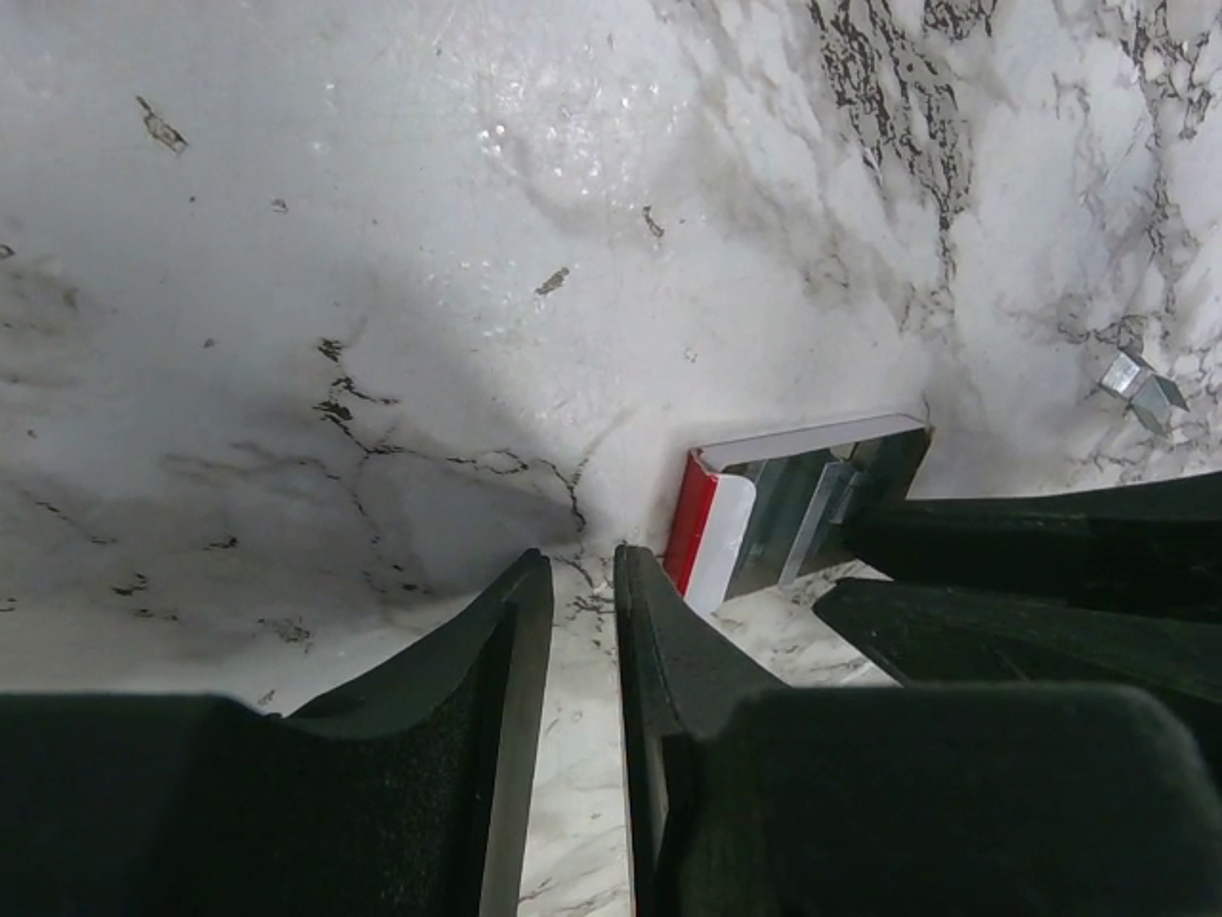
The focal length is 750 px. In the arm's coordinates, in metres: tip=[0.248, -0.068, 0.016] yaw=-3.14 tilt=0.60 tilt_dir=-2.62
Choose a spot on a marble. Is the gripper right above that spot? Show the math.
Marble: at (388, 295)
Going straight down, the gripper lands at: (568, 546)
Error right in the image ≈ -0.028 m
Error up in the image ≈ 0.059 m
Image right, in the arm's axes = (cos(yaw), sin(yaw)) = (cos(-3.14), sin(-3.14)) = (-1.000, -0.002)
Image up, in the arm's axes = (-sin(yaw), cos(yaw)) = (0.002, -1.000)
Move = error right × image right + error up × image up = -0.028 × (-1.000, -0.002) + 0.059 × (0.002, -1.000) = (0.028, -0.059) m
New position = tip + move = (0.248, -0.068) + (0.028, -0.059) = (0.276, -0.127) m
Length of the move = √(0.028² + (-0.059)²) = 0.065 m
Lined up (within 0.02 m)? 0.065 ≥ 0.02, so no
